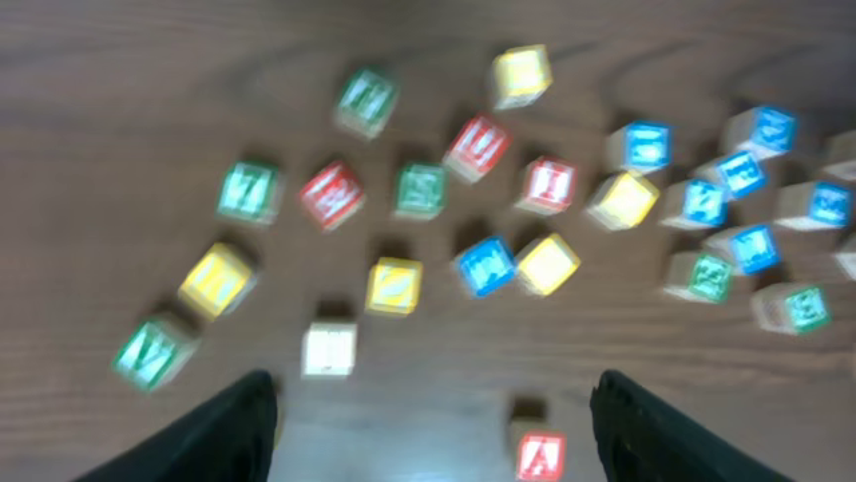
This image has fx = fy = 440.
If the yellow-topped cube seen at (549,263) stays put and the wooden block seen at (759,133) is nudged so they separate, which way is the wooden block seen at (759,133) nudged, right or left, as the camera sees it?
right

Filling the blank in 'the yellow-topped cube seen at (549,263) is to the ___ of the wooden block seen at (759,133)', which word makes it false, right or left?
right

